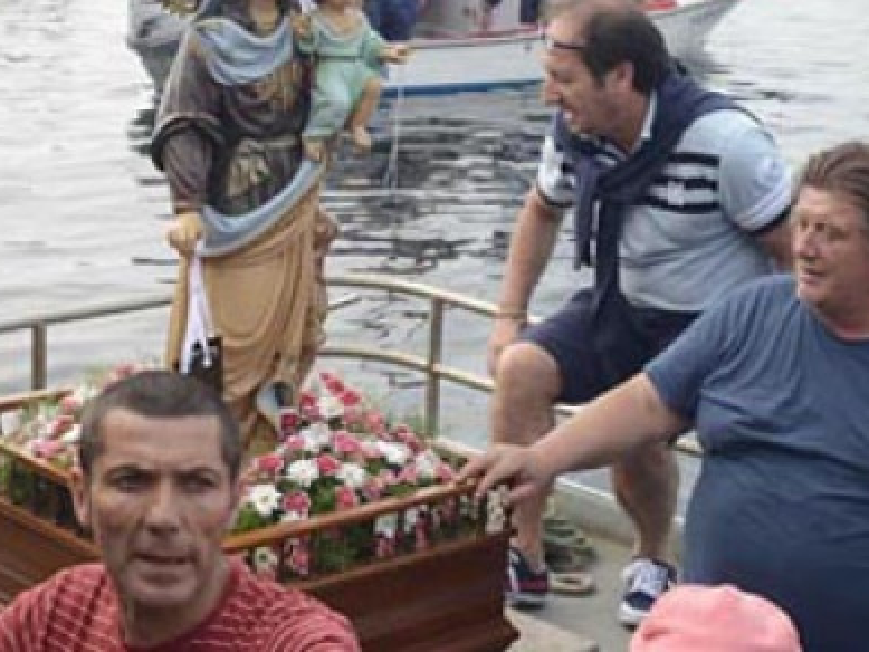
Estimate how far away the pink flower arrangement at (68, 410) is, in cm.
624.2
